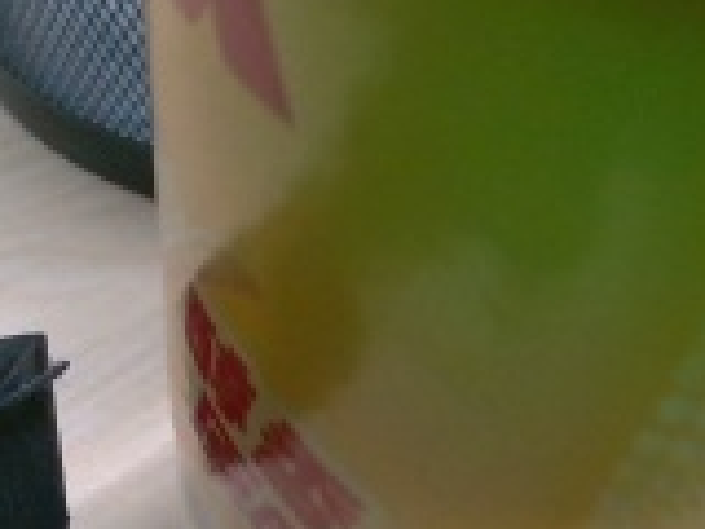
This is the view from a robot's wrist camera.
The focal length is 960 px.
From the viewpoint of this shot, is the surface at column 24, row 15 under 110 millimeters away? No.
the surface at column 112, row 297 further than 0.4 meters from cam No.
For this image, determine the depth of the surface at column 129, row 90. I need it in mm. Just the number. 197
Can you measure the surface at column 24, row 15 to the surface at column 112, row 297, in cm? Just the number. 6.1
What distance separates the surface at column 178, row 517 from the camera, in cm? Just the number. 16.1
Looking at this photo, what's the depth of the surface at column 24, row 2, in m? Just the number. 0.198
